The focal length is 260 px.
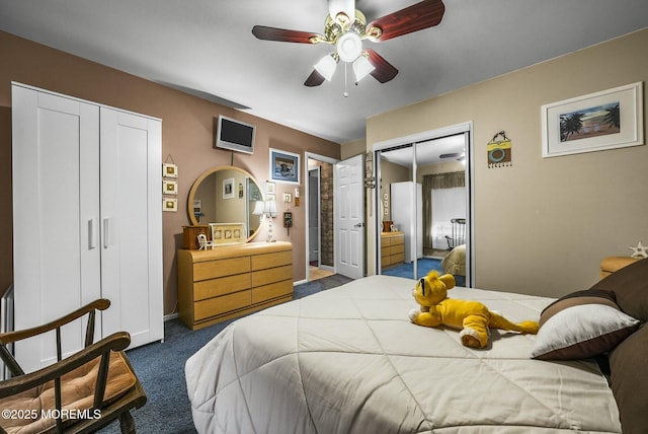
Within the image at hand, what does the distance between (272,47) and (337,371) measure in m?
2.45

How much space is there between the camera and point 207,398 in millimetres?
1251

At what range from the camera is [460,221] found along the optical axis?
3.14m

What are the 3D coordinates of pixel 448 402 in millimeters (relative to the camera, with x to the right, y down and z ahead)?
(356, 531, 735)

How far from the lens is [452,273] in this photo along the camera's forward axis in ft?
10.4

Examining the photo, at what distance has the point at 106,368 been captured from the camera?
0.94m

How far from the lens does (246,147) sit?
11.6 ft

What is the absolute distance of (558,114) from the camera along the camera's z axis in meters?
2.45

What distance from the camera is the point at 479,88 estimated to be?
292 centimetres

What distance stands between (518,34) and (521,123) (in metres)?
0.88

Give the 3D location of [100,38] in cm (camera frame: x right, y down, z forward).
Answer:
(-183, -146, 209)

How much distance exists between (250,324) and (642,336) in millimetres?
1394

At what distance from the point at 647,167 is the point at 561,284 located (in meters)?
1.16

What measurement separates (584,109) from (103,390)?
3839 millimetres

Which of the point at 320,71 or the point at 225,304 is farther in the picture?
the point at 225,304

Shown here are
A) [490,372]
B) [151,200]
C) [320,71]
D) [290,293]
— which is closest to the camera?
[490,372]

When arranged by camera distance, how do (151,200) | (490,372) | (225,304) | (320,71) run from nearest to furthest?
(490,372) < (320,71) < (151,200) < (225,304)

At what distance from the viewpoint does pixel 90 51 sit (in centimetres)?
227

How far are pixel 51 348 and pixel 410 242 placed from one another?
3.70 m

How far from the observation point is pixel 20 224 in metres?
1.75

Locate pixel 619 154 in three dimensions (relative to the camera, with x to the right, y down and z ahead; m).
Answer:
(2.51, -0.53, 2.18)

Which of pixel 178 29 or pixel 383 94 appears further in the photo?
pixel 383 94
